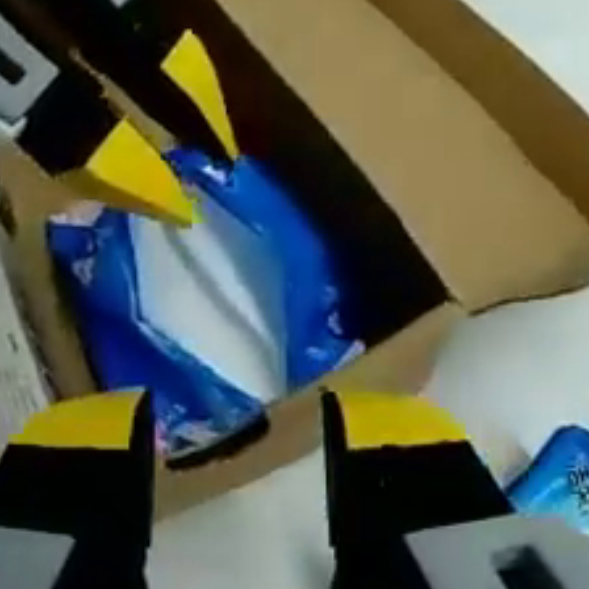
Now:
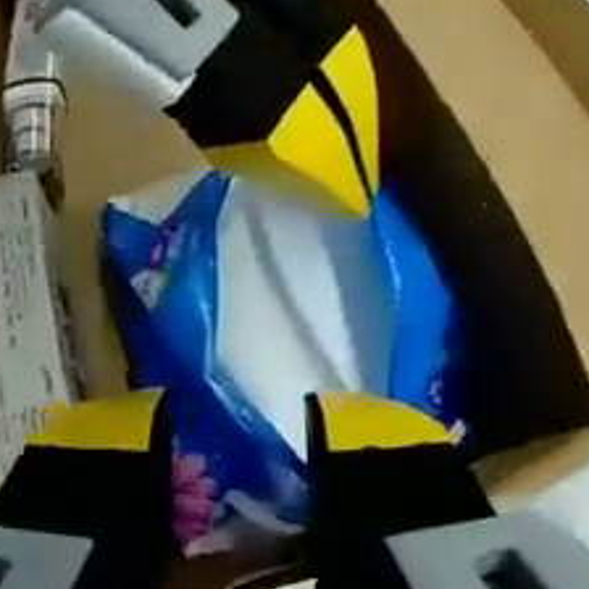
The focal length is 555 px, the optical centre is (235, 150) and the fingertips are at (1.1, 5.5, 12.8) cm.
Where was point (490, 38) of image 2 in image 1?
[367, 44]
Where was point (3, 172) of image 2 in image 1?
out of view
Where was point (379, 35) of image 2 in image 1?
[240, 47]
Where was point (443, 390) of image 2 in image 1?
[339, 320]
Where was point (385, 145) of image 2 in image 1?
[241, 129]
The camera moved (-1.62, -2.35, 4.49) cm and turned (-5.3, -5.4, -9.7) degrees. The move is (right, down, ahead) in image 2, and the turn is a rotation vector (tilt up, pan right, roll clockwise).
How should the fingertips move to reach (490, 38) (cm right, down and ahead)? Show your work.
In image 1: (367, 44)
Lens distortion: too large to triangulate
Depth by eye ≈ 22.6 cm
Right of the camera ≈ 11.4 cm
Down from the camera ≈ -5.0 cm
From the fingertips = (right, down, depth) - fingertips = (11.4, -5.0, 22.6) - (1.1, 5.5, 12.8) = (10.3, -10.5, 9.8) cm
Would closing now pinch that exact spot? no
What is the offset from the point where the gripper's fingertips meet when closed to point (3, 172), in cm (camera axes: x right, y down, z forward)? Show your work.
In image 1: out of view, so can't triangulate
Depth by eye ≈ 22.3 cm
Right of the camera ≈ -9.9 cm
Down from the camera ≈ 0.9 cm
From the fingertips = (right, down, depth) - fingertips = (-9.9, 0.9, 22.3) - (1.1, 5.5, 12.8) = (-11.0, -4.6, 9.5) cm
Would closing now pinch that exact spot? no
